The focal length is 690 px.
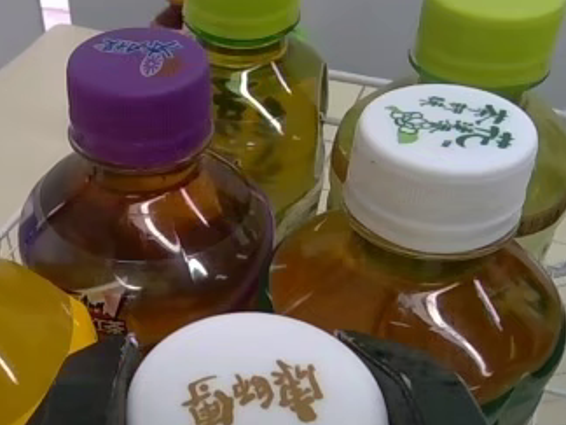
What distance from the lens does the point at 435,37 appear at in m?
0.178

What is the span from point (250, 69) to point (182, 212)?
65 mm

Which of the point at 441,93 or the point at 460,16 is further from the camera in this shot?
the point at 460,16

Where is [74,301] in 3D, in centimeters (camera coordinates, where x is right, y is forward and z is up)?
(-4.4, 14.2, -1.9)

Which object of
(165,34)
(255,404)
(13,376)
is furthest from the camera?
(165,34)

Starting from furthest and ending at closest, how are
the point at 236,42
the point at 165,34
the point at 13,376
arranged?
the point at 236,42 → the point at 165,34 → the point at 13,376

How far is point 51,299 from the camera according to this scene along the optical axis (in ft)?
0.434

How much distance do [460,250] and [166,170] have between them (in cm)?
6.4

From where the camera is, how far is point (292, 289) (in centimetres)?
14.7

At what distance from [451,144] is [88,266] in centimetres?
8.1

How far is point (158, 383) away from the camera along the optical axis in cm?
7.8

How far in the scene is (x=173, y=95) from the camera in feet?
0.466

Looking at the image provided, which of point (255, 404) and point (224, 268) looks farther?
point (224, 268)

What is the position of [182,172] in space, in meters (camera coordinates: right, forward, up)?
(-0.023, 0.158, 0.009)

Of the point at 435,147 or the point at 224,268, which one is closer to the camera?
the point at 435,147

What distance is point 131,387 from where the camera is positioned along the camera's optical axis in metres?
0.080

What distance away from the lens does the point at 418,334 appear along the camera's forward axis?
132mm

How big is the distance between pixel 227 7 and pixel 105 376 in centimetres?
13.5

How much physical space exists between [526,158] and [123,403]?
0.266ft

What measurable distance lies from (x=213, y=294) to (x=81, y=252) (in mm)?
32

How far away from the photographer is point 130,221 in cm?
15.4

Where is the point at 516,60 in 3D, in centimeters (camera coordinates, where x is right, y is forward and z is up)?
(5.4, 17.5, 3.5)

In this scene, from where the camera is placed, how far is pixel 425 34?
181 mm
